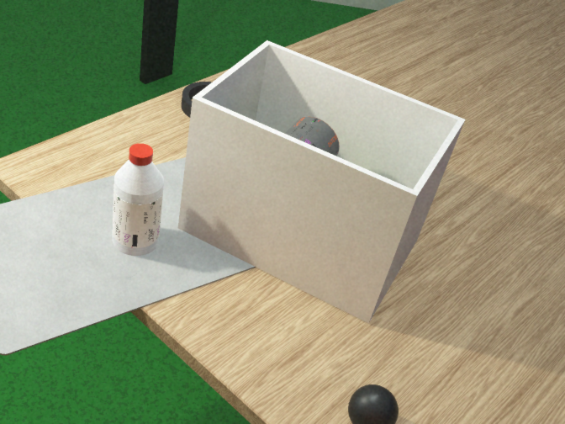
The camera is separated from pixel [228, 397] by 34.7 inches.
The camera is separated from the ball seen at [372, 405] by 32.5 inches.
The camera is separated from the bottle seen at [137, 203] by 37.1 inches.
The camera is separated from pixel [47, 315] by 35.4 inches.
